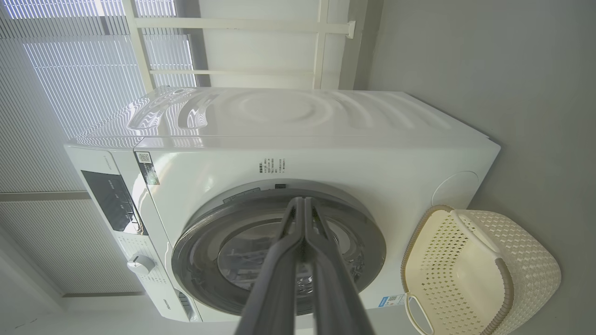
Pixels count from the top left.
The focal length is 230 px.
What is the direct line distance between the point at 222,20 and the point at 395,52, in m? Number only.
0.830
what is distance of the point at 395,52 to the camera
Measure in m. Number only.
0.905
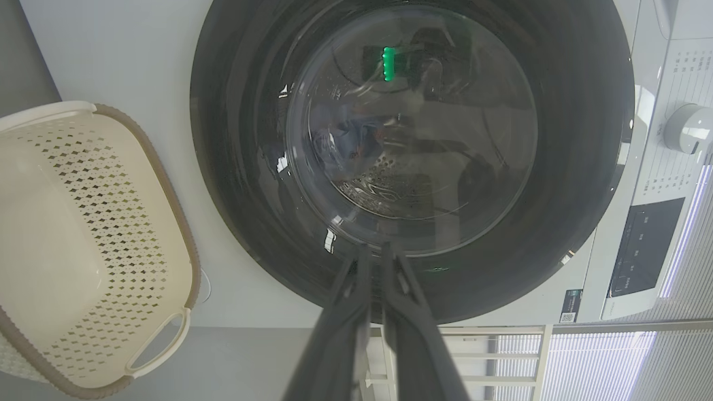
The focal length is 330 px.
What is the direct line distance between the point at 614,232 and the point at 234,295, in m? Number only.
0.594
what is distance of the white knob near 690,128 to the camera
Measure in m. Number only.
0.376
